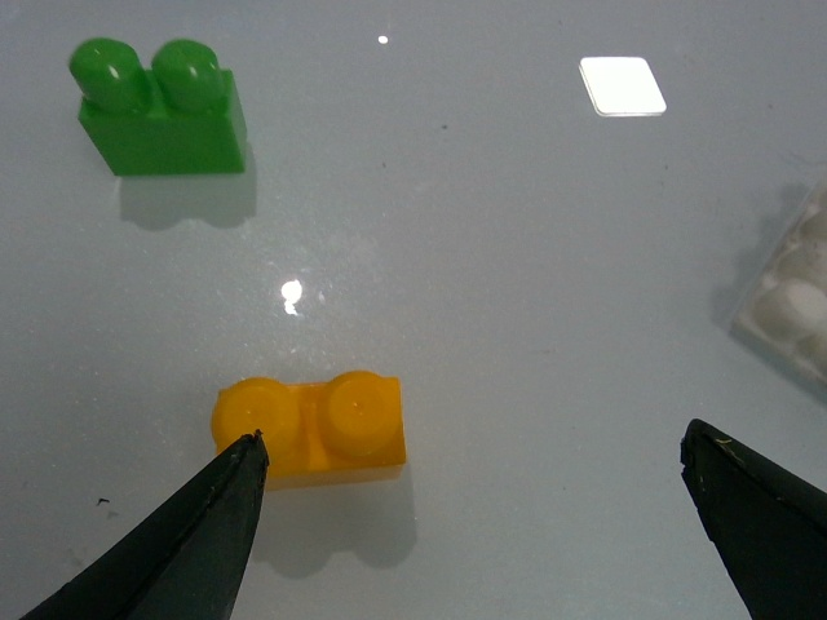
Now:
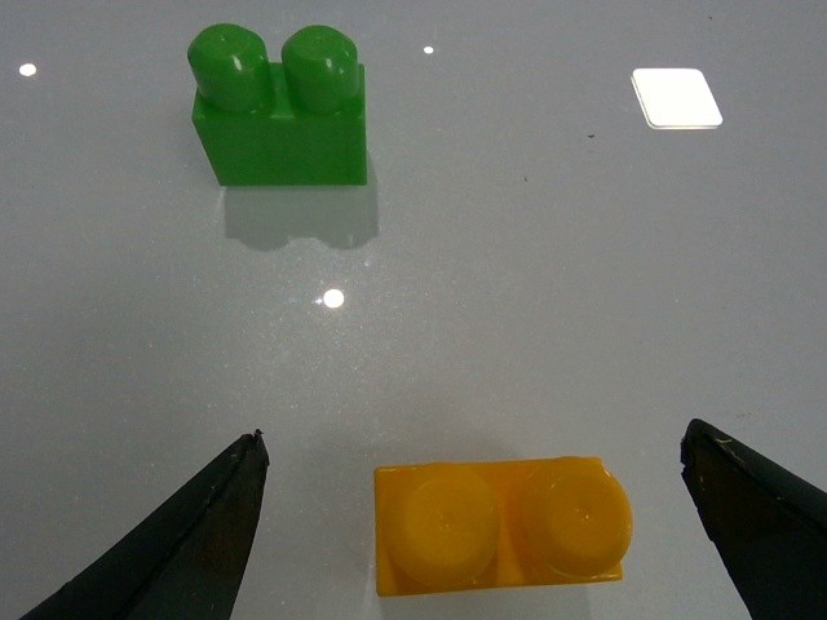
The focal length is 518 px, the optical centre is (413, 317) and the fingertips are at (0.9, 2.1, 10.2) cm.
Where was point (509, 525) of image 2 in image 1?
[317, 423]
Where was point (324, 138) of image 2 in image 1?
[199, 134]
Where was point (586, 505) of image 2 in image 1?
[360, 401]
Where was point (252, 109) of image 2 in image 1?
[133, 109]
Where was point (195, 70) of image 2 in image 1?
[77, 79]
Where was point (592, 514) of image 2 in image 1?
[365, 408]
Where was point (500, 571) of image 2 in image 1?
[310, 457]
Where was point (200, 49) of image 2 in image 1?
[78, 61]
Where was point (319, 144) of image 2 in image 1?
[196, 138]
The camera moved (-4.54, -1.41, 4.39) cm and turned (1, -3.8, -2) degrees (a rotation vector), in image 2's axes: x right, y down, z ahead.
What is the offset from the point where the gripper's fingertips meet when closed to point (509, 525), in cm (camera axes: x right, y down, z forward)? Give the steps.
In image 1: (317, 423)
Lens distortion: small
Corrected for the turn = (317, 423) rotated by (-1, 3.8, 2) degrees = (348, 429)
Disparity in x = 348 - 509 = -161 px
Pixels from centre = 348 - 413 = -65 px
Depth = (focal length * move right - pixels from centre * move ahead) / disparity = (518 * (-4.54) - (-65) * 4.39) / (-161) = (-2351.72 - (-285.35)) / (-161) = -2066.37 / (-161) = 12.8 cm
Right of the camera = (x - centre x) * depth / focal length = (509 - 413) * 12.8 / 518 = 2.4 cm
Down from the camera = (y - centre y) * depth / focal length = (525 - 317) * 12.8 / 518 = 5.1 cm
Offset = (right, down, depth) - fingertips = (2.4, 5.1, 12.8) - (0.9, 2.1, 10.2) = (1.5, 3.0, 2.6) cm
If I closed now, would that point be between the fingertips? no
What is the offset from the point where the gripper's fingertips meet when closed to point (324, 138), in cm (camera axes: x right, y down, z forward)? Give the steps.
In image 1: (199, 134)
Lens distortion: small
Corrected for the turn = (199, 134) rotated by (-1, 3.8, 2) degrees = (245, 142)
Disparity in x = 245 - 324 = -79 px
Pixels from centre = 245 - 413 = -168 px
Depth = (focal length * move right - pixels from centre * move ahead) / disparity = (518 * (-4.54) - (-168) * 4.39) / (-79) = (-2351.72 - (-737.52)) / (-79) = -1614.2 / (-79) = 20.4 cm
Right of the camera = (x - centre x) * depth / focal length = (324 - 413) * 20.4 / 518 = -3.5 cm
Down from the camera = (y - centre y) * depth / focal length = (138 - 317) * 20.4 / 518 = -7.0 cm
Offset = (right, down, depth) - fingertips = (-3.5, -7.0, 20.4) - (0.9, 2.1, 10.2) = (-4.4, -9.1, 10.2) cm
If I closed now, would that point be between the fingertips? no
